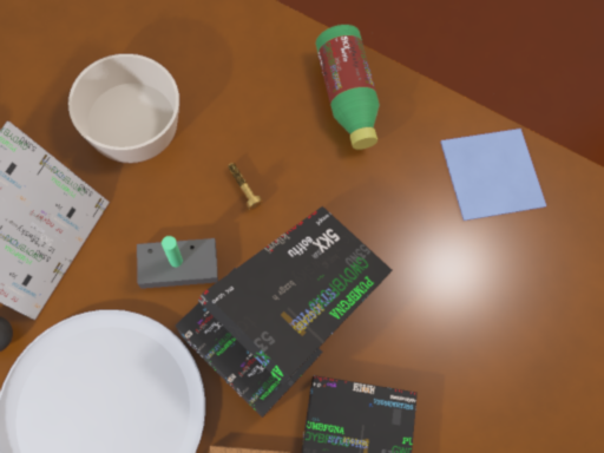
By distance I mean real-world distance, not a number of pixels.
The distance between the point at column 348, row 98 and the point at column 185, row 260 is 0.262 metres.
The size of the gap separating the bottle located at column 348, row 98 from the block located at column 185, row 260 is 0.194 metres.
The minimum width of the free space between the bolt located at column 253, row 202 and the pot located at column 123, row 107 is 0.075 metres.
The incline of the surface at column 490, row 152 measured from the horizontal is 0 deg.
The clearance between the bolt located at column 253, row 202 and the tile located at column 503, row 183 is 0.231 metres.
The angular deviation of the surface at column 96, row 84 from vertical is 9 deg.
